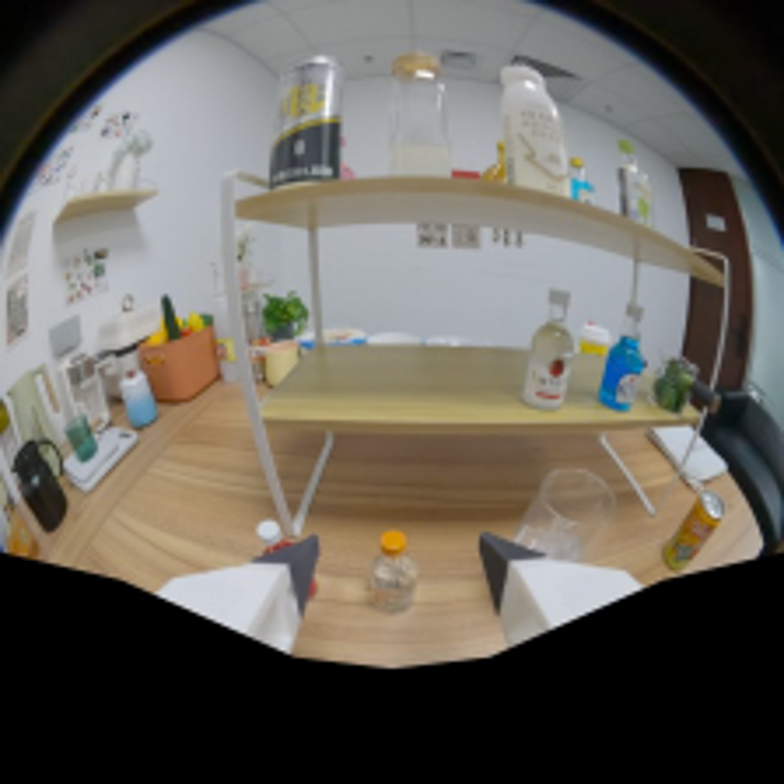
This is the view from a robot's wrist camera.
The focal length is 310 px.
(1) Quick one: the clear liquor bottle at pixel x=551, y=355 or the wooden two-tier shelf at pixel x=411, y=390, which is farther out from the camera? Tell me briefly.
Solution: The wooden two-tier shelf is further away.
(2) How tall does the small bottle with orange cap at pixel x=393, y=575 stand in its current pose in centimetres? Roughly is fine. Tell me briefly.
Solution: Its top is 10 centimeters up.
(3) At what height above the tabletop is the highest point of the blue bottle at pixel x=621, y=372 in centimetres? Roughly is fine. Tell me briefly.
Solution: Its top is 24 centimeters up.
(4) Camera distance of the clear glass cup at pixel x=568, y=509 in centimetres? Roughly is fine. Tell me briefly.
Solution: 21 centimeters or so.
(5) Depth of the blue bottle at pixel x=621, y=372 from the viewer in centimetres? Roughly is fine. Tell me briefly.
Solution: The depth is 22 centimeters.
